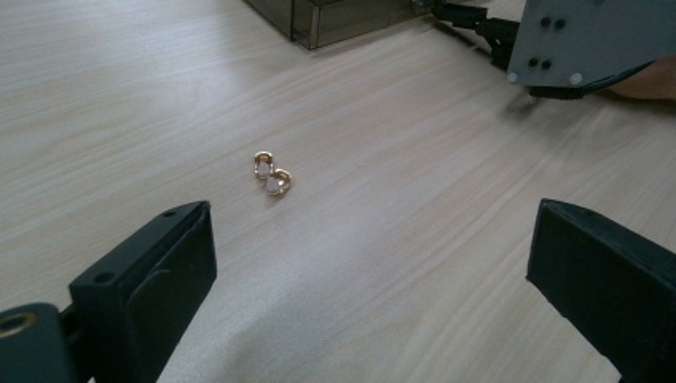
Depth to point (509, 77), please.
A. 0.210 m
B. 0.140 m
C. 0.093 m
A.
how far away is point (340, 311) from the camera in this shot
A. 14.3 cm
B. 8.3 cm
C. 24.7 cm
A.
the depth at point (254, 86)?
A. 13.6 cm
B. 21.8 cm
B.
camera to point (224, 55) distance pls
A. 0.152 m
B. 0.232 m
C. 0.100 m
B.
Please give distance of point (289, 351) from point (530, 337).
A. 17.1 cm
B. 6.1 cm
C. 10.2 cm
C.
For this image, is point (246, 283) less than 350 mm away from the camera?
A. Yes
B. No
A.
